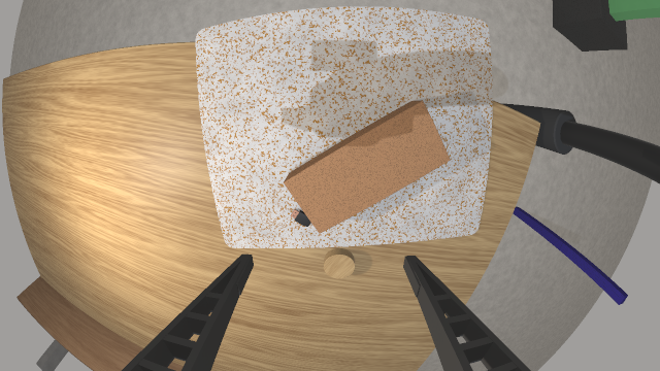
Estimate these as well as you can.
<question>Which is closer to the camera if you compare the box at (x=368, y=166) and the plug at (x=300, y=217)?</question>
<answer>box</answer>
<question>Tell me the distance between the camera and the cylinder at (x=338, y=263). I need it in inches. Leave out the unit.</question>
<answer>16.3</answer>
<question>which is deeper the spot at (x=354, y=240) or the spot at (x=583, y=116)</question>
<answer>spot at (x=583, y=116)</answer>
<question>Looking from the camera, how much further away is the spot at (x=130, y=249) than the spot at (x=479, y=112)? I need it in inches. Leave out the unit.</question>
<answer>4.2</answer>
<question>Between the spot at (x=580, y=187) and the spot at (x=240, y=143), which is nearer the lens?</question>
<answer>spot at (x=240, y=143)</answer>
